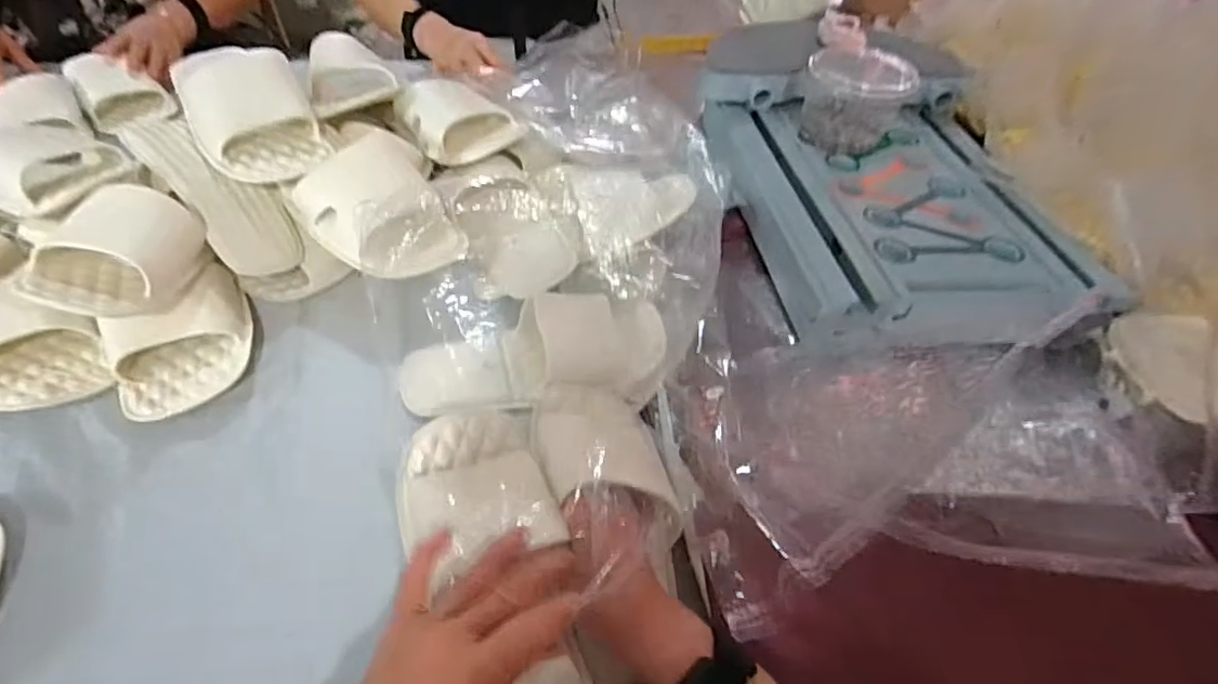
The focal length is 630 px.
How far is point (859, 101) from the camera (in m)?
0.68
